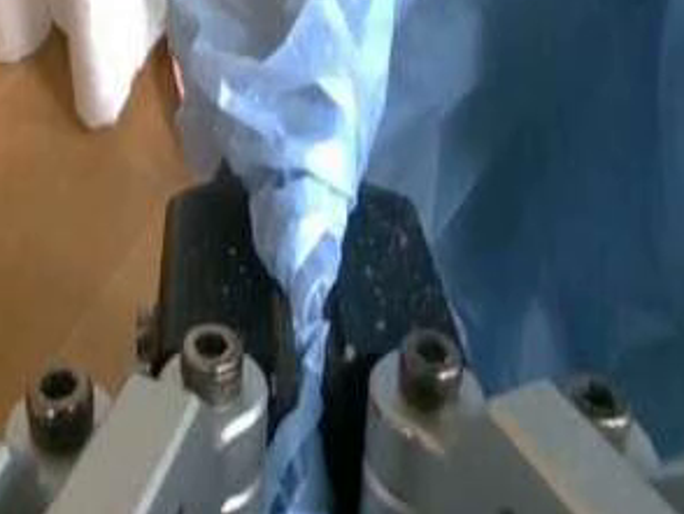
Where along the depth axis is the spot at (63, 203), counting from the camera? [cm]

49.1 cm

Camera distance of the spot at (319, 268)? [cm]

10.8 cm

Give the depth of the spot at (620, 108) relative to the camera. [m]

0.233 m

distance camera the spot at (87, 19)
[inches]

17.3 in

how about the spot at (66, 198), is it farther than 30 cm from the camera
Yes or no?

yes

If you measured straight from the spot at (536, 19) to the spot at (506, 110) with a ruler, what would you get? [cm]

2.5 cm

